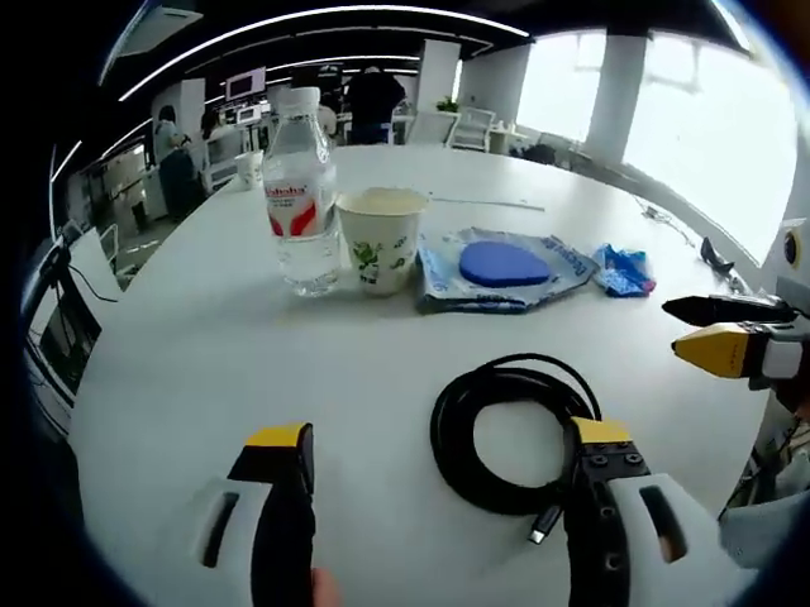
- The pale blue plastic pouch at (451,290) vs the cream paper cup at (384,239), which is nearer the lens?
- The cream paper cup
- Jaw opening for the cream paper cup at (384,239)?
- About 0.057m
